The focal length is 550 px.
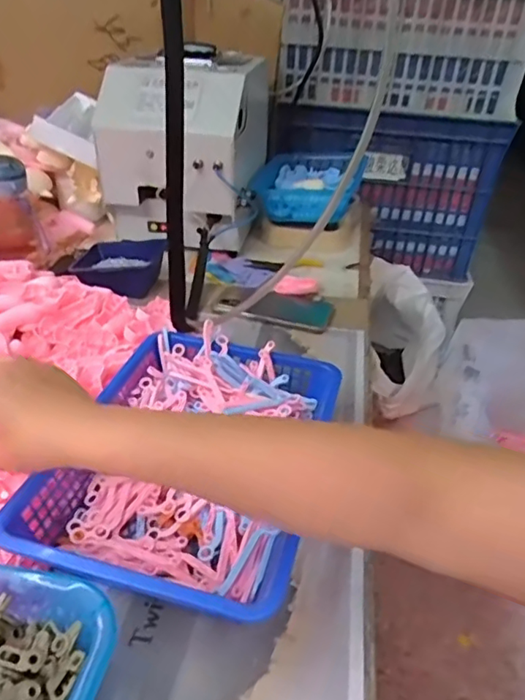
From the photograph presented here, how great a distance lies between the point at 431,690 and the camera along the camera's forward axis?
1040 mm

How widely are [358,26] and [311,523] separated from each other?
1.071m

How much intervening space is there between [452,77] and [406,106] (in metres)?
0.107

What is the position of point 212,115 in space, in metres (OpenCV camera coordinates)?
(-0.072, -0.339, 0.801)

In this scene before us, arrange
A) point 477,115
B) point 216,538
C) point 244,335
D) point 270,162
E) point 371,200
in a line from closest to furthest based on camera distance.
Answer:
point 216,538, point 244,335, point 270,162, point 477,115, point 371,200

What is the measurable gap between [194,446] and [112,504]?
16.4 cm

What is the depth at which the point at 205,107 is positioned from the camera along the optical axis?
2.609 feet

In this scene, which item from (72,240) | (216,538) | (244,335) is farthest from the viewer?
(72,240)

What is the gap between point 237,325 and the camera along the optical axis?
2.451 ft

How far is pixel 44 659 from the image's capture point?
0.343 m

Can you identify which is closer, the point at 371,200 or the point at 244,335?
the point at 244,335

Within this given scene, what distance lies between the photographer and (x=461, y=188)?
130.6 centimetres

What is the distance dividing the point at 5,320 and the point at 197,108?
1.310 ft

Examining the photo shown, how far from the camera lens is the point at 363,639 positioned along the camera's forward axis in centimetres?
39.8

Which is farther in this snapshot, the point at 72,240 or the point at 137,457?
the point at 72,240

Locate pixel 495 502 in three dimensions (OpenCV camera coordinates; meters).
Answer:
(0.115, 0.076, 0.275)

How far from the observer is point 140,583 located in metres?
0.364

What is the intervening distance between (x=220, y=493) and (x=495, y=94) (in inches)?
43.96

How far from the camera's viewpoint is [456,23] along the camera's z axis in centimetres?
102.6

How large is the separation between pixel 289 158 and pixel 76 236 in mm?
427

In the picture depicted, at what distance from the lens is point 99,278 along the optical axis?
30.19 inches

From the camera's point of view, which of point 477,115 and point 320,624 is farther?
point 477,115

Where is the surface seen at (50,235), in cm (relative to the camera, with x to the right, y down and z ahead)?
(-34.1, -18.3, 88.9)
